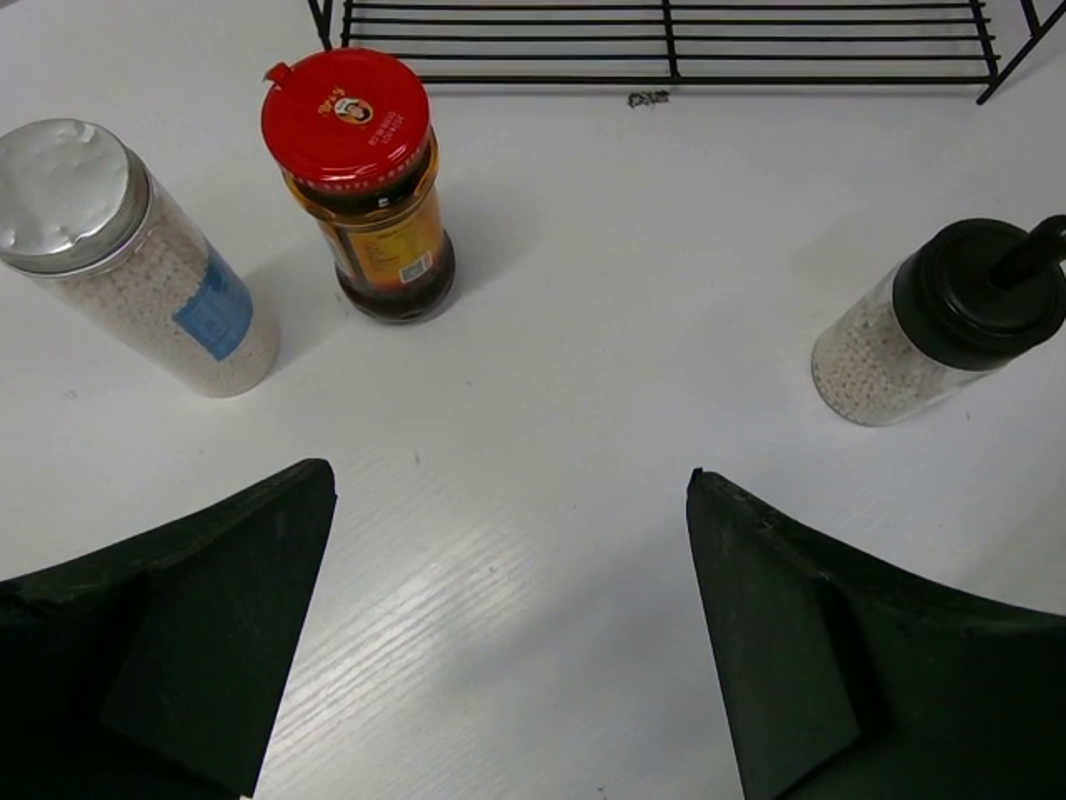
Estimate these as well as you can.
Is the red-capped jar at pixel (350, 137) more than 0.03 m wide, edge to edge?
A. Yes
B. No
A
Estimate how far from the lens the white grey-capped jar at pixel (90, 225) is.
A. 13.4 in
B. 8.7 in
B
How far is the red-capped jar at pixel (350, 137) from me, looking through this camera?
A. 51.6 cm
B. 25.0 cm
B
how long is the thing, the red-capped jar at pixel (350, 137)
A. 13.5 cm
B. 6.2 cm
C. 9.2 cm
A
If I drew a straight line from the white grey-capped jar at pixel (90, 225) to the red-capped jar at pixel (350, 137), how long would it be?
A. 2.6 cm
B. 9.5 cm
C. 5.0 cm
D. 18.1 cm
B
